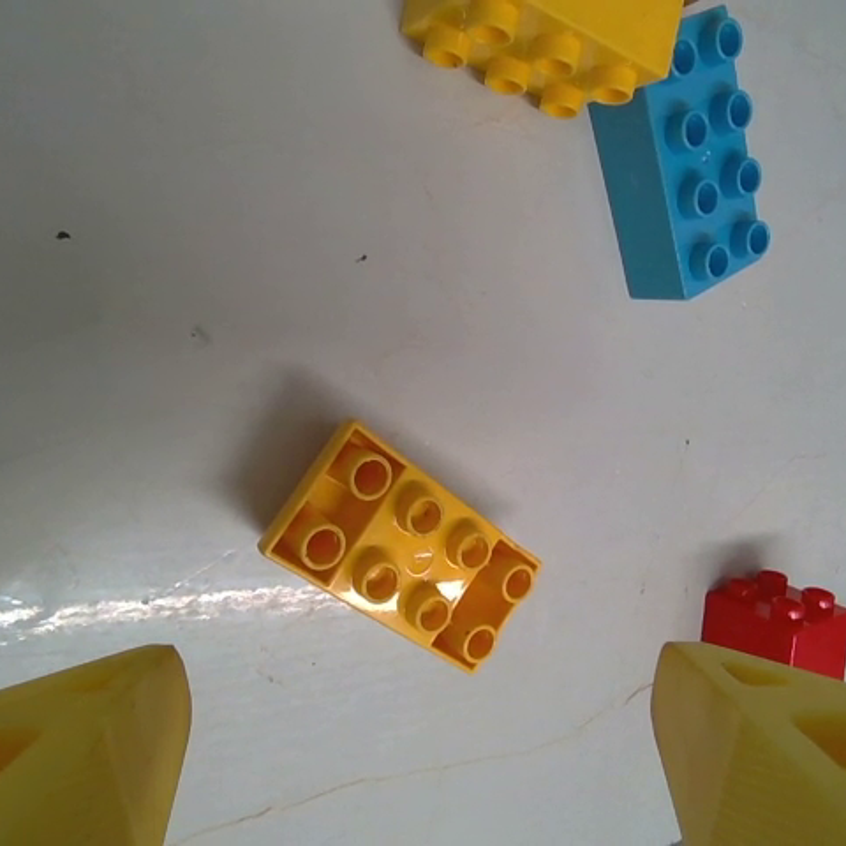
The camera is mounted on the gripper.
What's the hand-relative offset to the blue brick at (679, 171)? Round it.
6 centimeters right; 5 centimeters up; 11 centimeters forward
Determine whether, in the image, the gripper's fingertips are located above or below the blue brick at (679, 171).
below
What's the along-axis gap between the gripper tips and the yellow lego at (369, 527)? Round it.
5 centimeters
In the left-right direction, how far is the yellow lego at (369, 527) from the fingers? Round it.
1 centimeter left
